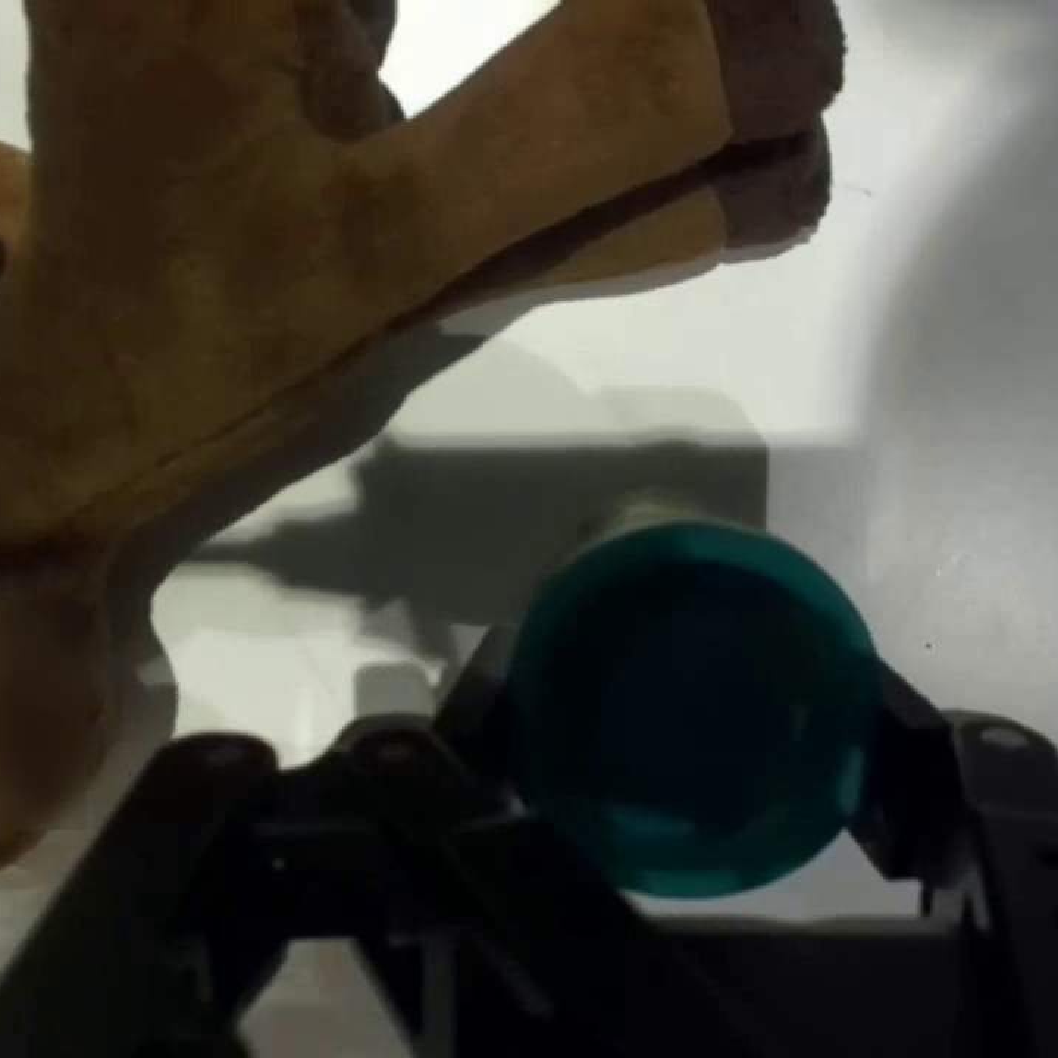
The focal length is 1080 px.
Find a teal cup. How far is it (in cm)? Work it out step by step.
Pixel: (694, 706)
Edge pixels: (649, 894), (731, 524)
Apparent span = sqrt((731 - 649)**2 + (894 - 524)**2) = 379 px
Actual span ~ 5.2 cm
Depth = focal length * actual span / apparent span = 1080 * 5.2 / 379 = 14.8 cm
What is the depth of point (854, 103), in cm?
18.8
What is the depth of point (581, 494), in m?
0.206
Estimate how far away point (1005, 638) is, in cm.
20.7
